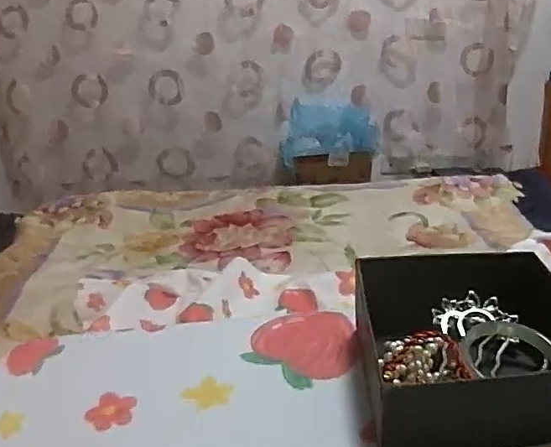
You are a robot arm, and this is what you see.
Question: Estimate depth: the spot at column 52, row 306. No need to be exact. Answer in a sentence.
Answer: The depth of the spot at column 52, row 306 is 90 centimetres.

Question: Camera-to-spot at column 310, row 346 range? No need to be exact. Answer in a sentence.
Answer: The spot at column 310, row 346 lies at roughly 34 centimetres from the camera.

Question: What's the distance to the spot at column 275, row 231 from the camera position? No need to be exact. Answer in a sentence.
Answer: By my estimate, the spot at column 275, row 231 is 121 centimetres from the camera.

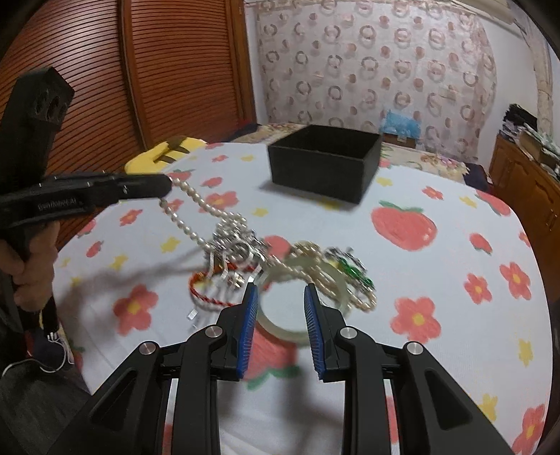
Question: Estimate depth: the spot at column 150, row 73. No need to be exact. Answer in a sentence.
Answer: The depth of the spot at column 150, row 73 is 66 centimetres.

Question: Camera-to-spot at column 292, row 228 range? No need to be exact. Answer in a sentence.
Answer: The spot at column 292, row 228 lies at roughly 23 centimetres from the camera.

Question: What's the distance to the spot at column 144, row 143 from the camera position? No need to be exact. Answer in a sentence.
Answer: By my estimate, the spot at column 144, row 143 is 79 centimetres from the camera.

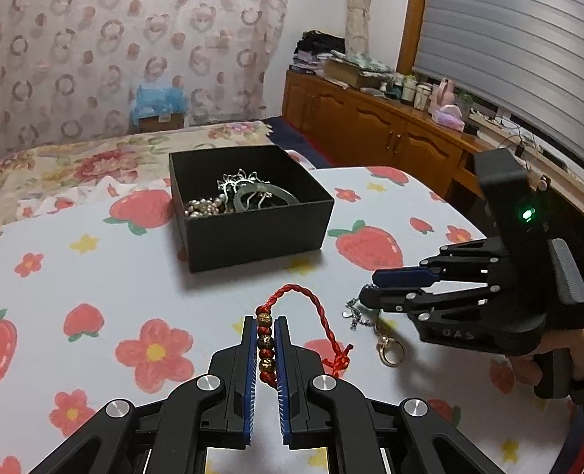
Question: Estimate depth: the spot at column 178, row 44. No need to be exact. Answer in a sentence.
Answer: The depth of the spot at column 178, row 44 is 155 centimetres.

Question: Camera-to-spot at column 389, row 72 range? No need to be exact. Answer in a sentence.
Answer: The spot at column 389, row 72 lies at roughly 158 centimetres from the camera.

Question: What's the distance to the spot at column 318, row 187 from the camera position? No need to be exact. Answer in a sentence.
Answer: By my estimate, the spot at column 318, row 187 is 27 centimetres from the camera.

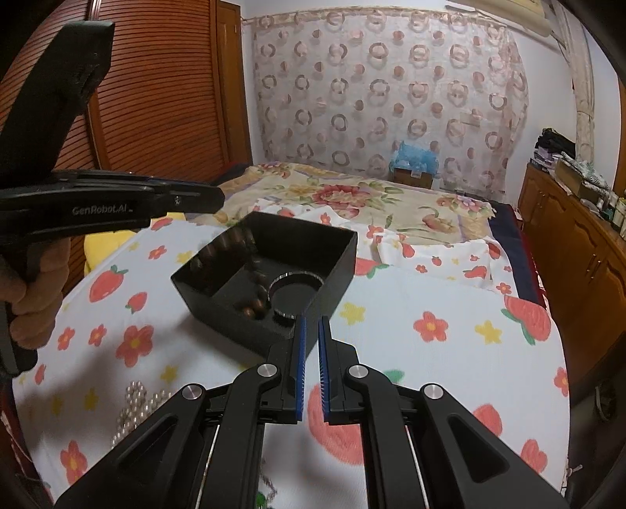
Question: Estimate depth: the spot at column 382, row 98. No need to be exact. Answer in a sentence.
Answer: The depth of the spot at column 382, row 98 is 148 centimetres.

Question: Camera-to-spot at column 321, row 125 range? No need to be exact. Answer in a sentence.
Answer: The spot at column 321, row 125 lies at roughly 179 centimetres from the camera.

Question: What's the distance to the spot at column 127, row 347 from the camera position? No need to be exact. Answer in a sentence.
Answer: By my estimate, the spot at column 127, row 347 is 19 centimetres from the camera.

